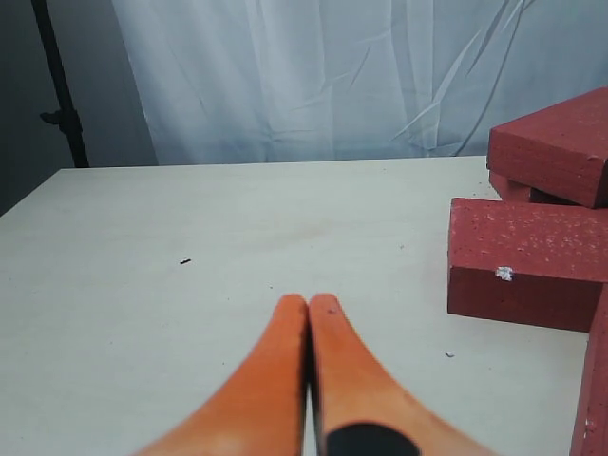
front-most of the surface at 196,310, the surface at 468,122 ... surface at 196,310
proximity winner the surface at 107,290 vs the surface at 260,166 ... surface at 107,290
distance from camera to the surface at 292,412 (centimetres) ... 6.9
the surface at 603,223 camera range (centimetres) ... 41.7
